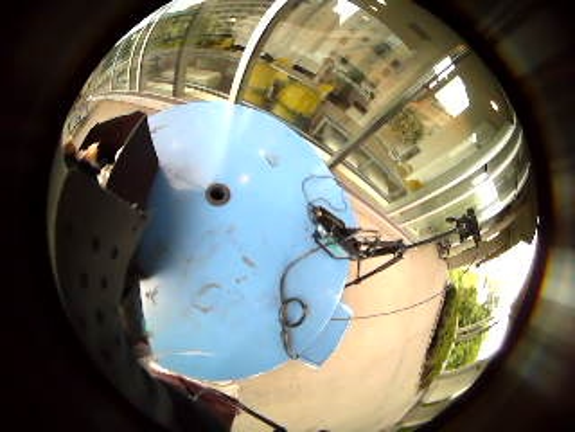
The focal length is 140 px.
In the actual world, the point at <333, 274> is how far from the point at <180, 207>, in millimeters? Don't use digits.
Five hundred twenty-eight millimetres
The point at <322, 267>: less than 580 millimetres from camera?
Yes
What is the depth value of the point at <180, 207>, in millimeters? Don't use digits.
Two hundred ninety-nine millimetres
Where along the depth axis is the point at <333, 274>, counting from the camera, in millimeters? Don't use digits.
Four hundred forty-five millimetres
